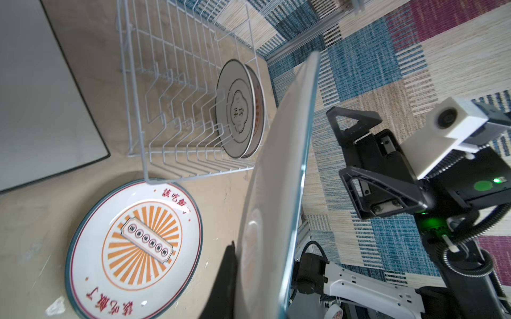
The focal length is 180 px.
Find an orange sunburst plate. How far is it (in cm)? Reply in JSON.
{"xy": [135, 243], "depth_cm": 28.4}
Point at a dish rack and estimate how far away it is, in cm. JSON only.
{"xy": [165, 83], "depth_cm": 39.3}
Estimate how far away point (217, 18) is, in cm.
58.6
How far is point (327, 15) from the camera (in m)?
0.689
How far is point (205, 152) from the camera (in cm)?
43.8
